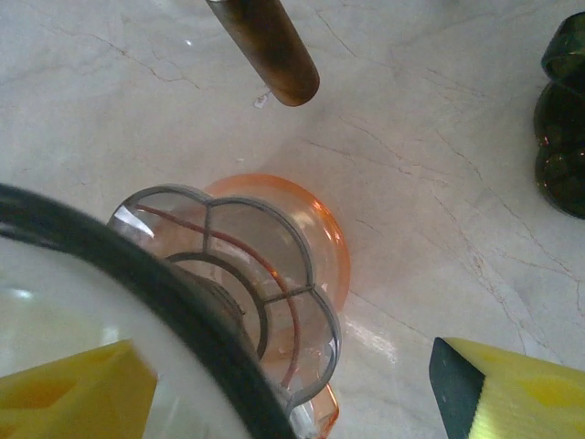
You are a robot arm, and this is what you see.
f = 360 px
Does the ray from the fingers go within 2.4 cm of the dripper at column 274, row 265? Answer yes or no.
Yes.
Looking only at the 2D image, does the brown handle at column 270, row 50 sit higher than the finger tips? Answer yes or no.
Yes.
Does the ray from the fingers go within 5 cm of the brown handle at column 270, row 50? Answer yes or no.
No.
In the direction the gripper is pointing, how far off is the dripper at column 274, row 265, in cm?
2.9 cm.
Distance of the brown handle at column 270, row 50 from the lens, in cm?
12.9 cm.
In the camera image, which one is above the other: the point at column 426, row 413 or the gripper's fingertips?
The gripper's fingertips.
